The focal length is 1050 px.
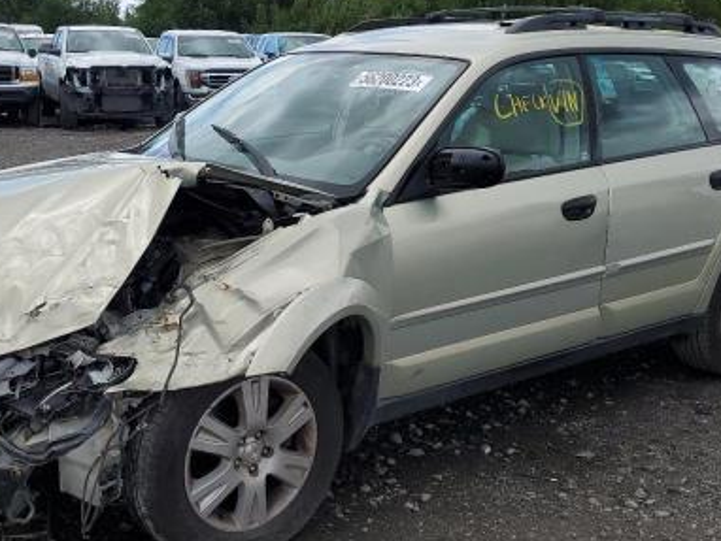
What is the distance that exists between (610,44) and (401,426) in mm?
1924

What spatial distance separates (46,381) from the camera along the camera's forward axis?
297cm

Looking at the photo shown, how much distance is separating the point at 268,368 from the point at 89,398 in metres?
0.52

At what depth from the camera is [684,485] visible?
4.06m

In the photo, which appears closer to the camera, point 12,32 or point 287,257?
point 287,257

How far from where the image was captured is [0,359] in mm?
2958

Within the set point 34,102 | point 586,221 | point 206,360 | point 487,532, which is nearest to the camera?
point 206,360

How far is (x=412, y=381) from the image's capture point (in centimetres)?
376

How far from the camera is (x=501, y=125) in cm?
412

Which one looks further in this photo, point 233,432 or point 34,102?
point 34,102

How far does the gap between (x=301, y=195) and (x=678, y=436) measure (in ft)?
6.85

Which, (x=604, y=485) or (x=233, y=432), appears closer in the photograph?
(x=233, y=432)

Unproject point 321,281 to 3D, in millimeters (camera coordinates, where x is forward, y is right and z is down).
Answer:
(3326, -124, 36)

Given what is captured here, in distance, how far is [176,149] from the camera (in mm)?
4270

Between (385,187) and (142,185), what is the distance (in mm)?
840

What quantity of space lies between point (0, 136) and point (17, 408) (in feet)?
48.9

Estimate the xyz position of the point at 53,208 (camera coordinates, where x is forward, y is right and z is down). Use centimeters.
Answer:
(341, -101, -20)

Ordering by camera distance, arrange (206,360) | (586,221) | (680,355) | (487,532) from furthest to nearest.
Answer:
(680,355)
(586,221)
(487,532)
(206,360)

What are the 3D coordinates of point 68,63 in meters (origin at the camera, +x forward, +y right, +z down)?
(17.96, -5.04, -3.59)

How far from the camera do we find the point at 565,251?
420 centimetres

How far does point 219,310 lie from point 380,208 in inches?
29.6

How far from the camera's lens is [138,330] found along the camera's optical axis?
10.2 ft

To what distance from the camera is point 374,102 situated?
13.4 feet
